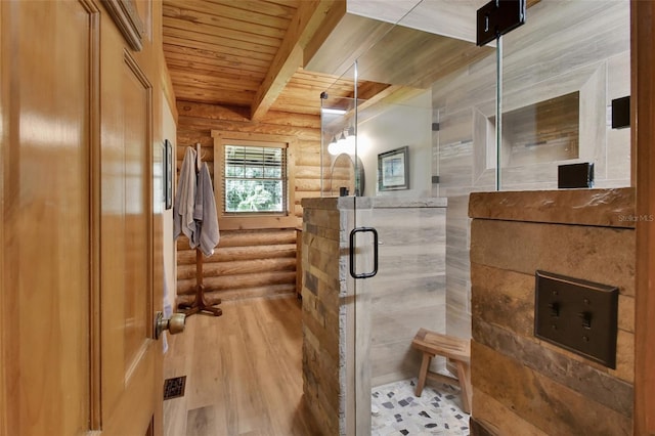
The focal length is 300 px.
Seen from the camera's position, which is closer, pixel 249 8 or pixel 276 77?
pixel 249 8

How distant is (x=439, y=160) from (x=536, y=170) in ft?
3.83

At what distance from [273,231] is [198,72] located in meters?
2.27

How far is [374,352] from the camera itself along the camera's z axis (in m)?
2.21

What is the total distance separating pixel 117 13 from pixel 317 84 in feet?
10.5

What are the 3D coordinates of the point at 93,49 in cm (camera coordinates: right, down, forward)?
(-38, -28, 50)

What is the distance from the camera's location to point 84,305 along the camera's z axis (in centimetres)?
47

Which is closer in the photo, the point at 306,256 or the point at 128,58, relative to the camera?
the point at 128,58

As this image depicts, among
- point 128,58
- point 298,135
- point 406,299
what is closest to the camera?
point 128,58

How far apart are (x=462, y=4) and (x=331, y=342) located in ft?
7.06

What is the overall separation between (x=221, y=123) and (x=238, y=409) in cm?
349

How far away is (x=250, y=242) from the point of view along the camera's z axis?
4430 mm

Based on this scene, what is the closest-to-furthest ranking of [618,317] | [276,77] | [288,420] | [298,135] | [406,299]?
[618,317], [288,420], [406,299], [276,77], [298,135]

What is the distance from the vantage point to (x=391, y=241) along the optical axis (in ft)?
7.46

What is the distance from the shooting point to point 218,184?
4.15 m

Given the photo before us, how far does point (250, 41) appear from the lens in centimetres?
254

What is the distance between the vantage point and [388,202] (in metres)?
2.06

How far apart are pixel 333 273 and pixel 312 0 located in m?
1.72

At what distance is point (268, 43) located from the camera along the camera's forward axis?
2.58 metres

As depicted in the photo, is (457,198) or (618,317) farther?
(457,198)

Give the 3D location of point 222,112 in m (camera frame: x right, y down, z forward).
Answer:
(-1.45, -1.46, 4.18)

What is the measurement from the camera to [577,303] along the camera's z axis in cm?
50

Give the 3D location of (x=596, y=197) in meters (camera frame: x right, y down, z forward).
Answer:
(0.43, -0.03, 0.49)
